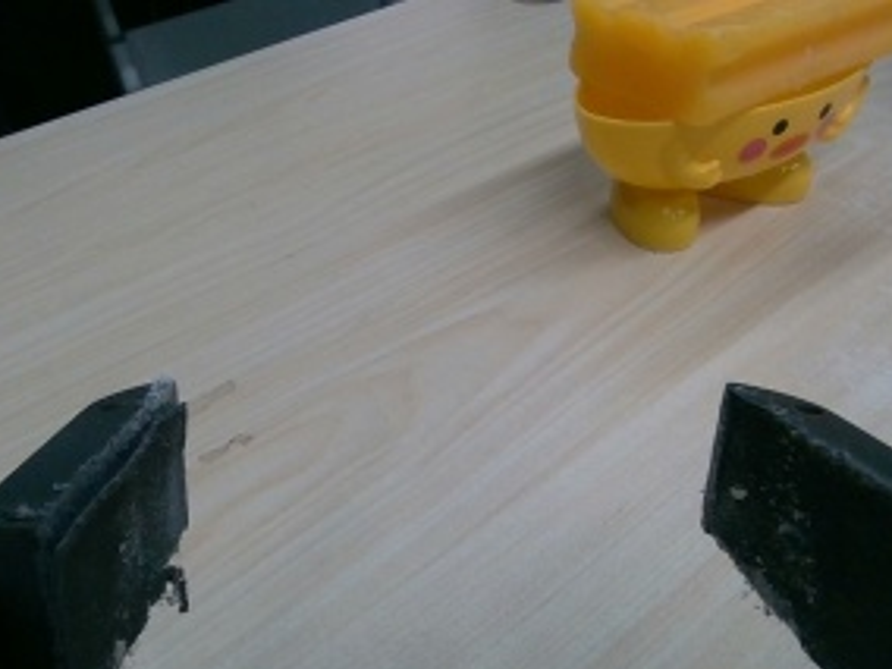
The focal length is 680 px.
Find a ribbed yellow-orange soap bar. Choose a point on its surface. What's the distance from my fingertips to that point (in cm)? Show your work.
Where the fingertips would meet: at (444, 422), depth ≈ 11.4 cm
Ribbed yellow-orange soap bar: at (683, 61), depth ≈ 21.7 cm
Ahead = object depth - fingertip depth = 21.7 - 11.4 = 10.3 cm
Right of the fingertips ≈ 8.5 cm
Down from the fingertips ≈ -10.9 cm
Distance = √(ahead² + right² + down²) = √(10.3² + 8.5² + (-10.9)²) = 17.2 cm
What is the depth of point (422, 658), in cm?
17.2
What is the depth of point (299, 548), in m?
0.20
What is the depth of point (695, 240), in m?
0.28
